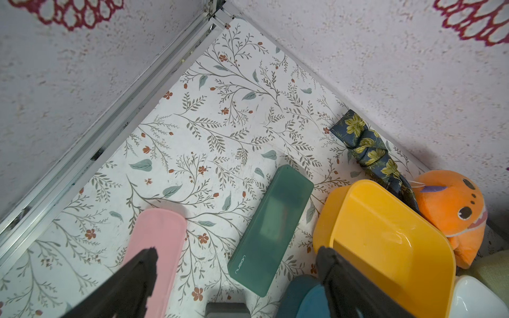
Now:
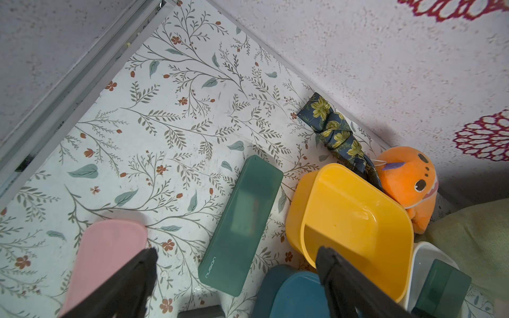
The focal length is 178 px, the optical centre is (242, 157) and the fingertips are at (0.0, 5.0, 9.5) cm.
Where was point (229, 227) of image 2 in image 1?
[258, 230]
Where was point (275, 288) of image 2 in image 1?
[299, 297]
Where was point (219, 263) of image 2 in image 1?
[247, 262]
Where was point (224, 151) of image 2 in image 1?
[258, 159]
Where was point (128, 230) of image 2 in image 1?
[171, 220]
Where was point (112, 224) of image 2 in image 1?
[159, 212]
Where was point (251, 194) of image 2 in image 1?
[281, 201]
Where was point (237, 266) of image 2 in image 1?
[264, 268]
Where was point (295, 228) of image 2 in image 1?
[323, 241]
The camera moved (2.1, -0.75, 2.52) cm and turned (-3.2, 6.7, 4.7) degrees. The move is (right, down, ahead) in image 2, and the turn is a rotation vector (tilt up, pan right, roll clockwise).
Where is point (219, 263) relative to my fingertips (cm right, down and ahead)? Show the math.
In image 1: (247, 262)
Lens distortion: small
Corrected for the turn = (247, 262) rotated by (3.2, -6.7, -4.7) degrees = (234, 249)
Shift in x = 234 - 219 = 15 px
Pixels from centre = 234 - 242 = -8 px
Depth = (focal length * move right - pixels from centre * move ahead) / shift = (178 * 2.1 - (-8) * 2.52) / 15 = (373.8 - (-20.16)) / 15 = 393.96 / 15 = 26.3 cm
Right of the camera ~ -3.4 cm
Down from the camera ~ 14.7 cm
Offset = (right, down, depth) - fingertips = (-3.4, 14.7, 26.3) - (0.0, 5.0, 9.5) = (-3.4, 9.7, 16.8) cm
Between the fingers? no
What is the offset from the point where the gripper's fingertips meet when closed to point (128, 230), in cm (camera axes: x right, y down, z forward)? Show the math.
In image 1: (171, 220)
Lens distortion: small
Corrected for the turn = (171, 220) rotated by (3.2, -6.7, -4.7) degrees = (153, 219)
Shift in x = 153 - 128 = 25 px
Pixels from centre = 153 - 242 = -89 px
Depth = (focal length * move right - pixels from centre * move ahead) / shift = (178 * 2.1 - (-89) * 2.52) / 25 = (373.8 - (-224.28)) / 25 = 598.08 / 25 = 23.9 cm
Right of the camera ~ -15.3 cm
Down from the camera ~ 9.3 cm
Offset = (right, down, depth) - fingertips = (-15.3, 9.3, 23.9) - (0.0, 5.0, 9.5) = (-15.3, 4.3, 14.4) cm
Between the fingers? no
